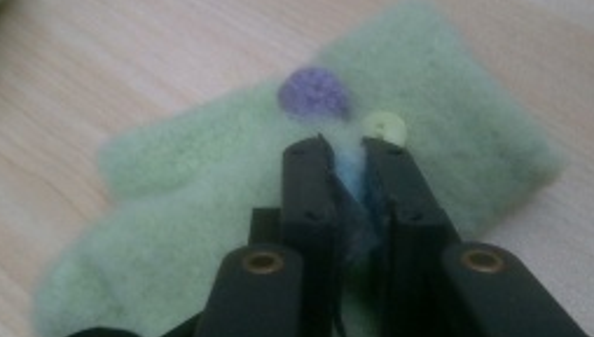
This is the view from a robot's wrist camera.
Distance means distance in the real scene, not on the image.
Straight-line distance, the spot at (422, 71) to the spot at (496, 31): 4cm.
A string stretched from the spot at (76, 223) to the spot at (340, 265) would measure 8cm.
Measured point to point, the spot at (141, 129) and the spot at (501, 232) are 9cm apart.
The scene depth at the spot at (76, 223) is 13cm.
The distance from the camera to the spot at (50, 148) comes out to 14cm.
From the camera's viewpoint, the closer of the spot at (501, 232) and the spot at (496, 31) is the spot at (501, 232).
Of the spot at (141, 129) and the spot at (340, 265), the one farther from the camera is the spot at (141, 129).
